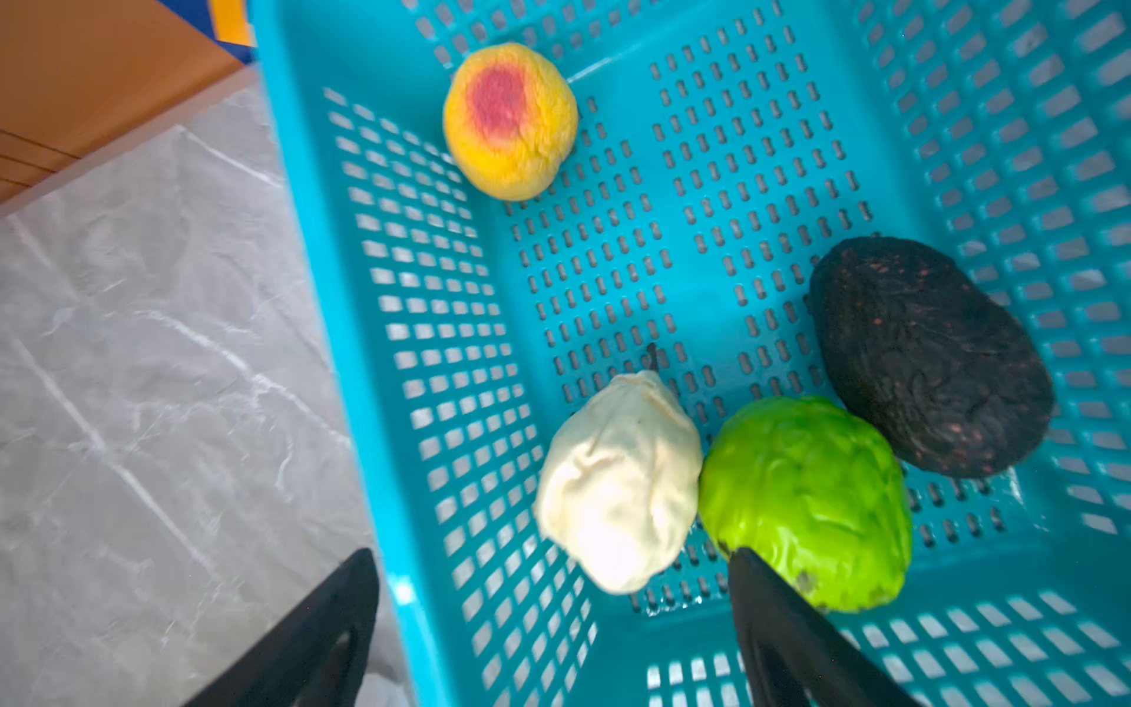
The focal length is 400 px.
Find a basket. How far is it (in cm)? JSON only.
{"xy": [783, 126], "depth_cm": 19.6}
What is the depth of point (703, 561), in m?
0.200
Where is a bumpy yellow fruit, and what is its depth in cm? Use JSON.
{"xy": [508, 106], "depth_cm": 17.4}
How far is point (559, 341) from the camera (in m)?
0.222
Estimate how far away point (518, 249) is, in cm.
22.9
